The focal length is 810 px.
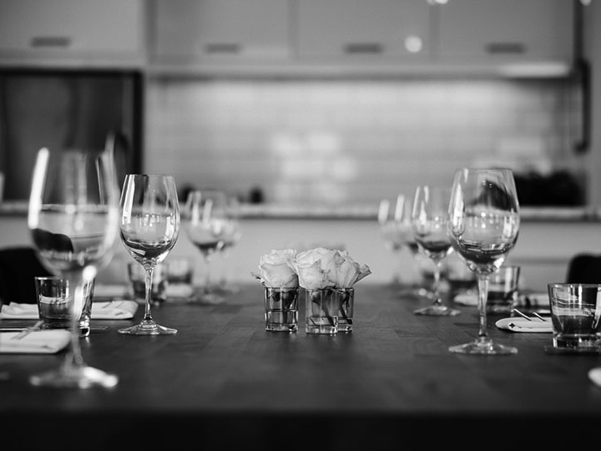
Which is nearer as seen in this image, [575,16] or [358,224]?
[358,224]

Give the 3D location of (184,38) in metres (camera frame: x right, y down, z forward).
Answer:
(-0.63, -1.02, 4.38)

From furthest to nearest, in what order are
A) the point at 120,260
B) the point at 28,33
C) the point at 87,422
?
the point at 28,33 → the point at 120,260 → the point at 87,422

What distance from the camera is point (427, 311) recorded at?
1373 millimetres

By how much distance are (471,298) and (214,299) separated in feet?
1.64

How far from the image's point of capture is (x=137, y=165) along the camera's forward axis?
14.2 ft

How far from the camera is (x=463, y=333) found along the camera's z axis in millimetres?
1096

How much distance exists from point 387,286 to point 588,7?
2879 millimetres

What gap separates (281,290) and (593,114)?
12.2 ft

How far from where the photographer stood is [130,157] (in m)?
4.28

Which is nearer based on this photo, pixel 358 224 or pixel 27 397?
pixel 27 397

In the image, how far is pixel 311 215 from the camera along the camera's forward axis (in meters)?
3.15

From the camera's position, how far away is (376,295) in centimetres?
178

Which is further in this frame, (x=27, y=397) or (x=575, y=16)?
(x=575, y=16)

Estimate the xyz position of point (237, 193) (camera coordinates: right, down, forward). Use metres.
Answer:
(-0.37, -0.19, 4.74)

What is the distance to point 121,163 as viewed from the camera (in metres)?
4.28

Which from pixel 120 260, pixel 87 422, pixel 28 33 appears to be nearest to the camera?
pixel 87 422

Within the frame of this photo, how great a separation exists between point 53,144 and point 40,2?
0.76 metres

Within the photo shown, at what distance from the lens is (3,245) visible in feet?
10.8

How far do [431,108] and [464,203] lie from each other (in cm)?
387

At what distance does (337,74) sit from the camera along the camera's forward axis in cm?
455

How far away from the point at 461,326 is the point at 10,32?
3768 millimetres

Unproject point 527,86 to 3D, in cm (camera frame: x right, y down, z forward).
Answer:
(132, -81, 471)
